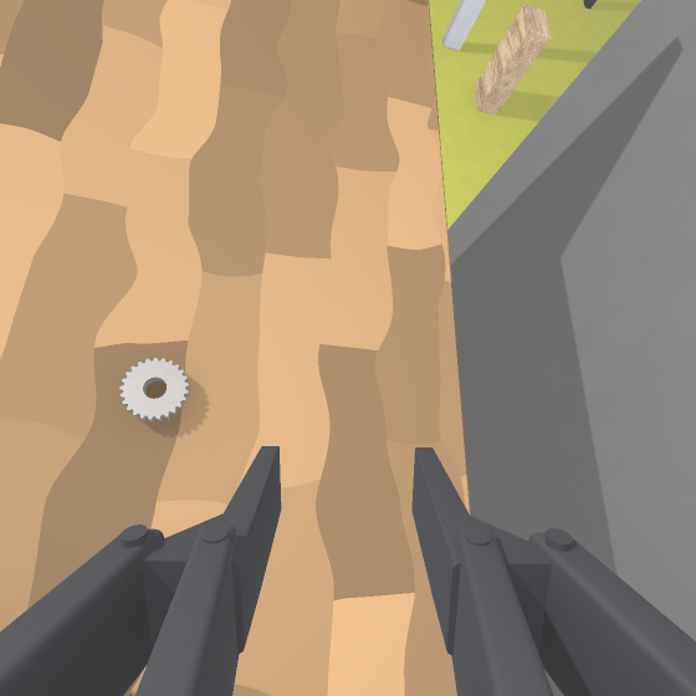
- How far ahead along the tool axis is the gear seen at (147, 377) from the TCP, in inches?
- 4.5 inches from the fingertips.
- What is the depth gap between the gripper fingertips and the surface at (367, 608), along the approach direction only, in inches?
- About 3.4 inches, forward only.
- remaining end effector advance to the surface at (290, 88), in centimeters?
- Something like 26.9 centimeters.
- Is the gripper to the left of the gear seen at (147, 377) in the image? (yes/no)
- no
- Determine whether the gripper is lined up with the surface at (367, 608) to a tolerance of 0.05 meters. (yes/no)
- no
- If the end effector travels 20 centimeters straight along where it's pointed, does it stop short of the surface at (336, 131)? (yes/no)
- yes
